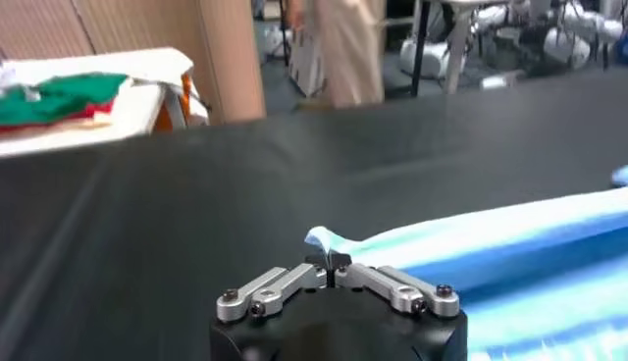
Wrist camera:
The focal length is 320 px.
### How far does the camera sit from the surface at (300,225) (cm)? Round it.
I'd say 41 centimetres.

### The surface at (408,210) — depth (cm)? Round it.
Somewhere near 42 centimetres.

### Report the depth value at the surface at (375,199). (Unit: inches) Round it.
Roughly 17 inches from the viewpoint.

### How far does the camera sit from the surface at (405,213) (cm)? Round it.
Approximately 41 centimetres.

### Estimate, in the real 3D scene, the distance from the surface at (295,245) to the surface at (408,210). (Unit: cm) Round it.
~15 centimetres

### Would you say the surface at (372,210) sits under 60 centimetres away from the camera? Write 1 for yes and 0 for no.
1

